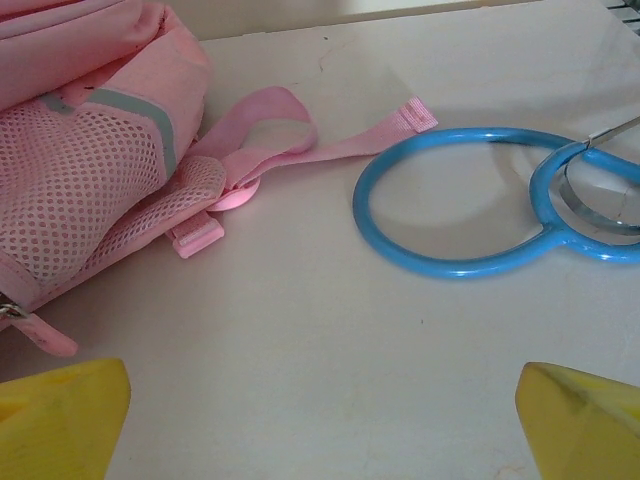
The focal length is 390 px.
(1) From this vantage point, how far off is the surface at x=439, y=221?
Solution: 20.5 cm.
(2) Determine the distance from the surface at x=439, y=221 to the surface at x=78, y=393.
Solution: 17.5 cm.
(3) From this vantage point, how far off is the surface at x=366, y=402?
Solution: 15.3 cm.
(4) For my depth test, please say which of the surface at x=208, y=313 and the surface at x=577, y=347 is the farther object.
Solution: The surface at x=208, y=313.
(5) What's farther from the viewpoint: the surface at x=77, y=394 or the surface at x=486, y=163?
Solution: The surface at x=486, y=163.
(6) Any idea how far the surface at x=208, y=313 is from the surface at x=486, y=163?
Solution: 17.6 cm.
